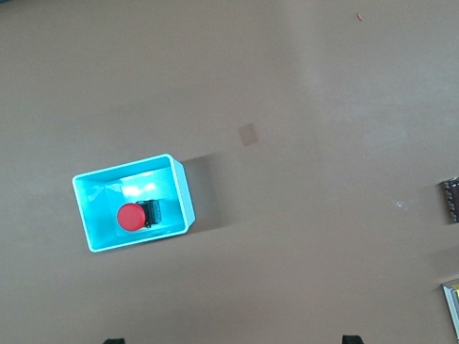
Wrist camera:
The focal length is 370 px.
### I need the width of the red button. (in inches) Digits only.
1.5

